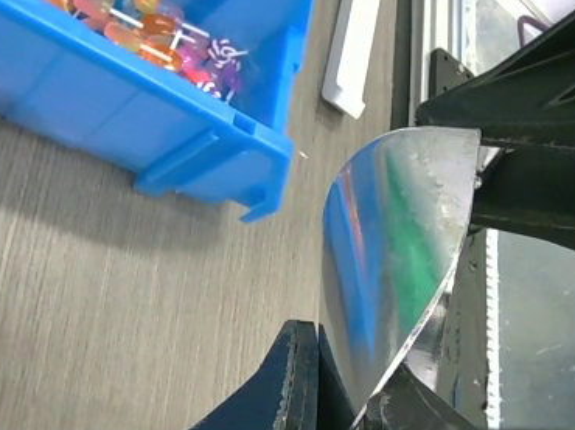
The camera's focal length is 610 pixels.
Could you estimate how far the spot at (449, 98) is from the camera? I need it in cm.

I'd say 18.2 cm.

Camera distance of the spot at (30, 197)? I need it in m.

The camera is 0.351 m from the spot at (30, 197).

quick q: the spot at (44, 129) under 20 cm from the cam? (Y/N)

N

